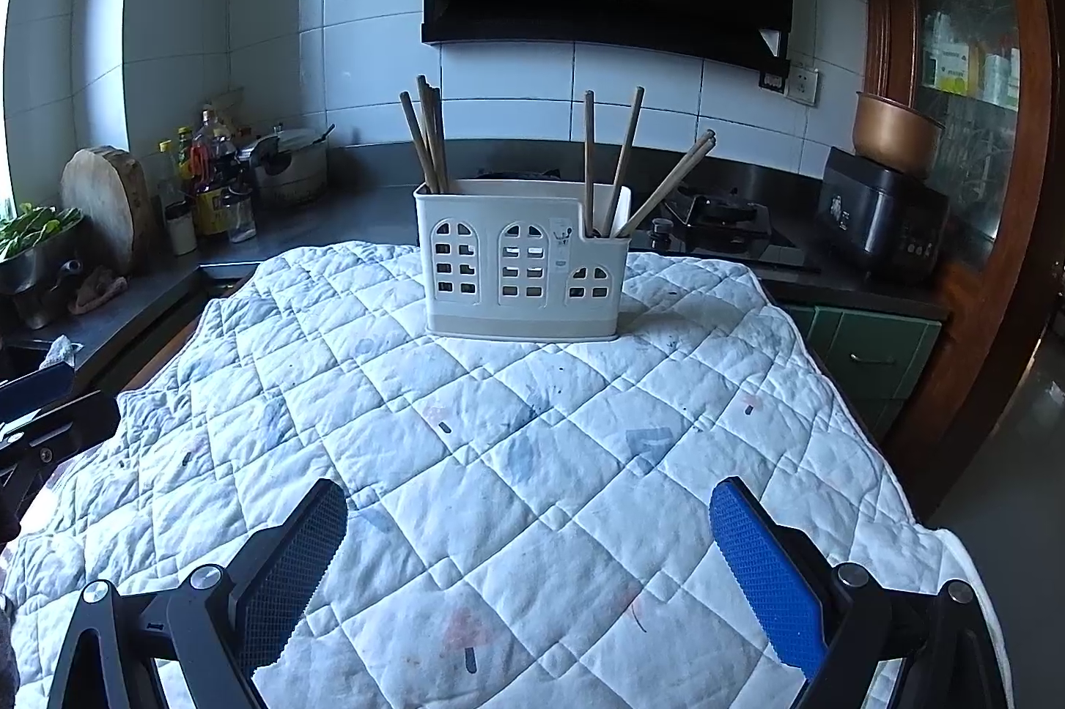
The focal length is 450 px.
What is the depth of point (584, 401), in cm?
37.0
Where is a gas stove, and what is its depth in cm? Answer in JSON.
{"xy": [699, 226], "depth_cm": 83.5}
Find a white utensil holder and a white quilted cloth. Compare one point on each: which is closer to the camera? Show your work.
White utensil holder: at (511, 266), depth ≈ 40.1 cm
White quilted cloth: at (528, 491), depth ≈ 29.0 cm
Compare the depths: 29.0 < 40.1
Closer to the camera: white quilted cloth
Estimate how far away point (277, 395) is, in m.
0.363
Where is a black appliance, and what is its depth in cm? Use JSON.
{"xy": [878, 216], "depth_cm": 66.5}
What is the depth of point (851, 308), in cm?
67.9
